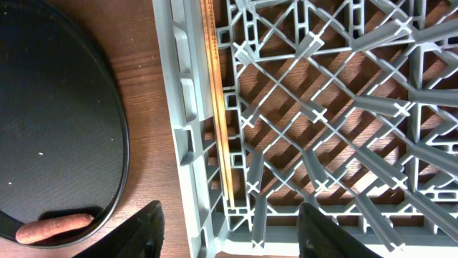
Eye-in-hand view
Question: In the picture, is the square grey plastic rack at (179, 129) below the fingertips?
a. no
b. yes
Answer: a

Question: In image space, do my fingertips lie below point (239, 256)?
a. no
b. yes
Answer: a

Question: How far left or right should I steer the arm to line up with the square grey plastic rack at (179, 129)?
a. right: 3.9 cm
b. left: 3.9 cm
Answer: b

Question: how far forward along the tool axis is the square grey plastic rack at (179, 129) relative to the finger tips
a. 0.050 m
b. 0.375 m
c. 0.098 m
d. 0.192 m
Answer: c

